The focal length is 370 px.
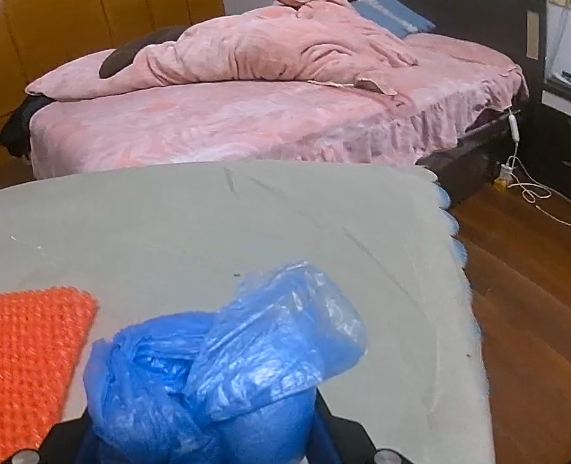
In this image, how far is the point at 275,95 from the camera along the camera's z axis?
0.807 metres

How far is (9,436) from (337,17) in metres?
1.409

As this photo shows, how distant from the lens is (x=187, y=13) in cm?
289.1

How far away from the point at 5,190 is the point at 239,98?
54.2 centimetres

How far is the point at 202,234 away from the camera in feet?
0.888

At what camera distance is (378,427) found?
14.5 cm

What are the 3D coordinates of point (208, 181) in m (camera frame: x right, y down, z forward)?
(-0.071, -0.049, 0.344)

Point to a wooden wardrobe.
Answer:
(55, 11)

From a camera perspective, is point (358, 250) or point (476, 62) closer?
point (358, 250)

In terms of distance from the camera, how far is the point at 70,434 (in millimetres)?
70

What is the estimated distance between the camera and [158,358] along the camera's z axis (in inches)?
3.75

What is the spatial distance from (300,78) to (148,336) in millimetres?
907

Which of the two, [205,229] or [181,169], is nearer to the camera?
[205,229]

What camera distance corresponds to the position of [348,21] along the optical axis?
1.161 m

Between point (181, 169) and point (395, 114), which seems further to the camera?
point (395, 114)

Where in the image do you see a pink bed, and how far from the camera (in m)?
(267, 101), 0.769 m

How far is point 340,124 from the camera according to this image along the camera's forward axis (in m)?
0.720

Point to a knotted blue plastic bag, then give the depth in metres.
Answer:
[207, 386], 0.087 metres

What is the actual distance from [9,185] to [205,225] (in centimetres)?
234.4

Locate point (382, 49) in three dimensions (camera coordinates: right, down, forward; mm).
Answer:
(322, -569, 1031)
